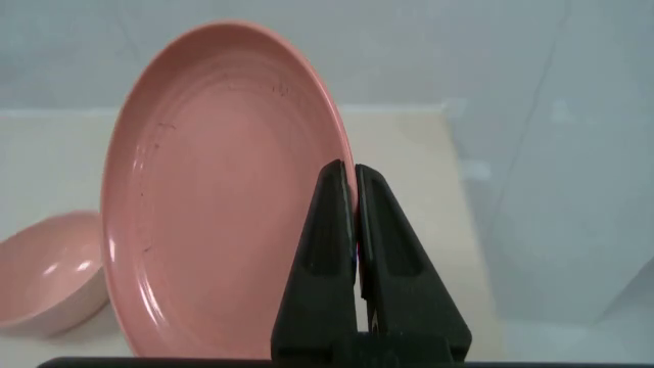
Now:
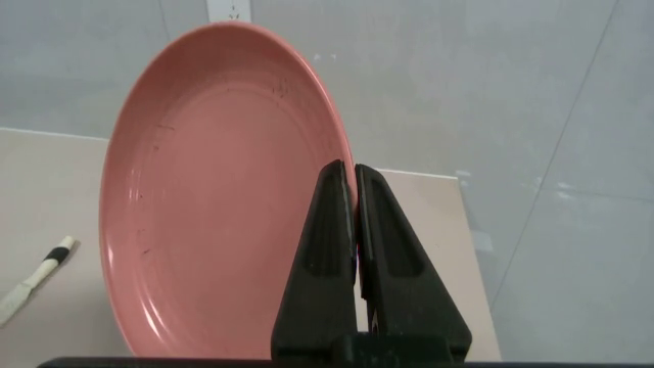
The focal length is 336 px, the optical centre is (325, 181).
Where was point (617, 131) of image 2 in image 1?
[611, 37]
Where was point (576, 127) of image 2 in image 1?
[566, 37]
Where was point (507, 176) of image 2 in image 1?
[493, 101]
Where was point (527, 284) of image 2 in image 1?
[518, 209]
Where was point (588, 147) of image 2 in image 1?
[578, 59]
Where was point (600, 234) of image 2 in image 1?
[590, 151]
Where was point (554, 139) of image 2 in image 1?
[542, 54]
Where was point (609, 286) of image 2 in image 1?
[598, 202]
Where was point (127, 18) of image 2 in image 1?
out of view
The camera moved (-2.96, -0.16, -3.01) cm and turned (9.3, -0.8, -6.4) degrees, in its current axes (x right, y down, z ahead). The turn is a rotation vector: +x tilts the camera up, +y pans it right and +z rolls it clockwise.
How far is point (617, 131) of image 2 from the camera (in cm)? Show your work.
Same point in image 1: (611, 37)
Lens distortion: small
With the camera's turn undone = (611, 37) rotated by (-9.3, 0.8, 6.4) degrees = (616, 128)
Shift in y = 128 - 131 = -3 px, too small to triangulate
Depth ≈ 57.9 cm
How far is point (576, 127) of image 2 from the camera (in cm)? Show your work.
Same point in image 1: (566, 37)
Lens distortion: small
With the camera's turn undone = (566, 37) rotated by (-9.3, 0.8, 6.4) degrees = (573, 123)
Shift in y = 123 - 127 = -4 px, too small to triangulate
Depth ≈ 58.9 cm
